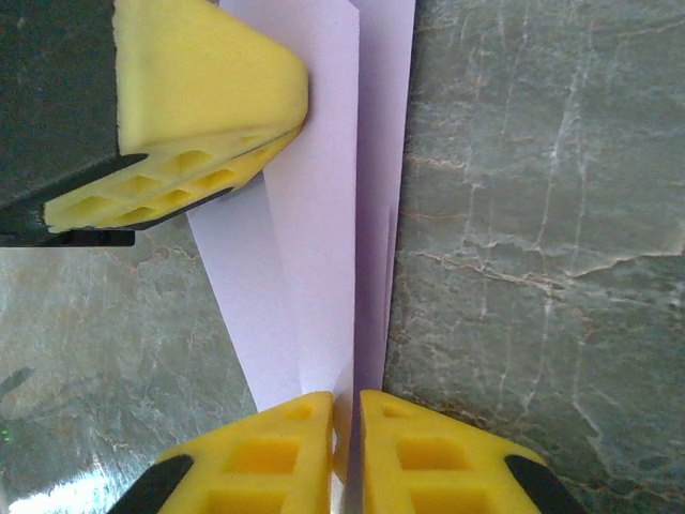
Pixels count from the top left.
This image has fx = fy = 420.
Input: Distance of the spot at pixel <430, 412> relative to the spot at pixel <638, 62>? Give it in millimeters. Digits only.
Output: 73
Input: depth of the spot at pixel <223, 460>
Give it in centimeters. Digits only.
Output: 6.4
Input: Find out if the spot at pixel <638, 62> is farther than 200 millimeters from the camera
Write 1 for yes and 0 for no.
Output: 0
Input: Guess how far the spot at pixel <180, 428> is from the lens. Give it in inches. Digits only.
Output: 5.8
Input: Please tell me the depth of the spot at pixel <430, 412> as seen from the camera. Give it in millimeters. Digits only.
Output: 79
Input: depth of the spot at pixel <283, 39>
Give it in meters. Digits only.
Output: 0.112
